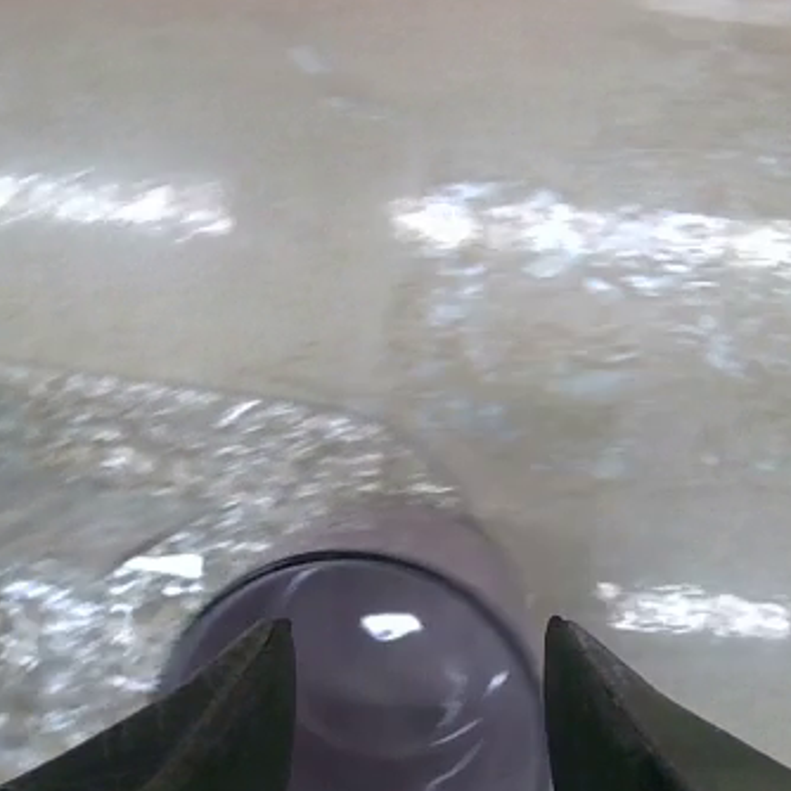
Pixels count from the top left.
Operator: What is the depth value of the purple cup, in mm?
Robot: 212mm
